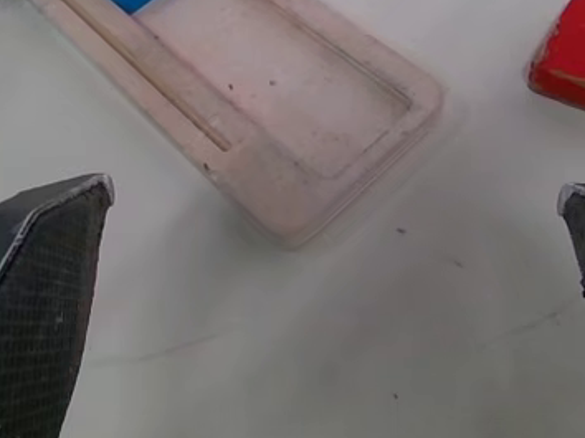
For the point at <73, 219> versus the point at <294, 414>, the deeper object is the point at <294, 414>.
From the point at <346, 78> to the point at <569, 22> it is 6 cm.
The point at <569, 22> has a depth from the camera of 16 cm.
